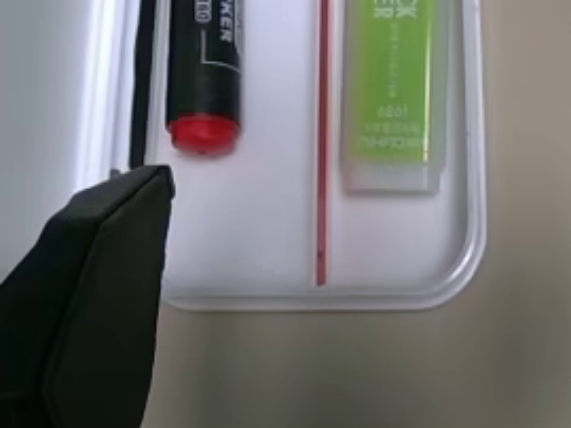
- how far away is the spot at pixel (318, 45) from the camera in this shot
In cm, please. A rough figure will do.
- I'd say 21 centimetres.
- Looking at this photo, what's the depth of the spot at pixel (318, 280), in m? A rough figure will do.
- Roughly 0.20 metres from the viewpoint.
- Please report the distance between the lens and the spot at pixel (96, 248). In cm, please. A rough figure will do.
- Maybe 10 centimetres.
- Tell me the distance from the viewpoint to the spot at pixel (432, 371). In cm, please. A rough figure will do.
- Roughly 19 centimetres from the viewpoint.
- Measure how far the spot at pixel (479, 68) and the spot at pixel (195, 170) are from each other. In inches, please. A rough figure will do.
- About 3 inches.
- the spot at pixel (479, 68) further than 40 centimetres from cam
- No.
